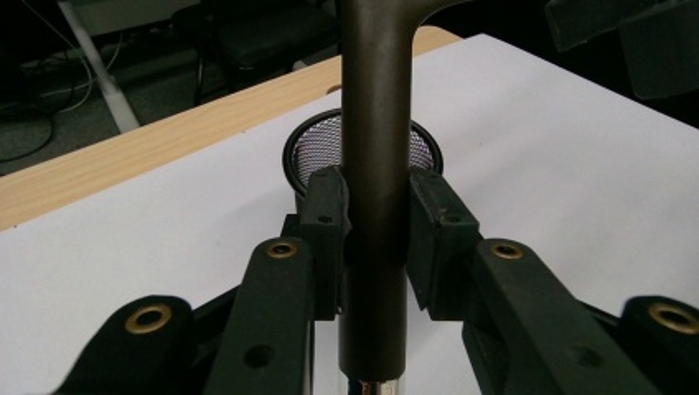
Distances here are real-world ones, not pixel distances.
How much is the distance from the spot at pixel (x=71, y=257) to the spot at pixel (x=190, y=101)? 138.1cm
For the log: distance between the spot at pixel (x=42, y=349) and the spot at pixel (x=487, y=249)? 27.8cm
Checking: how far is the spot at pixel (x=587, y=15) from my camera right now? 15.6cm
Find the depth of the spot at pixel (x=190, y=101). 148.8cm
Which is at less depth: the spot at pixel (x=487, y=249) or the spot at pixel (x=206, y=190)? the spot at pixel (x=487, y=249)
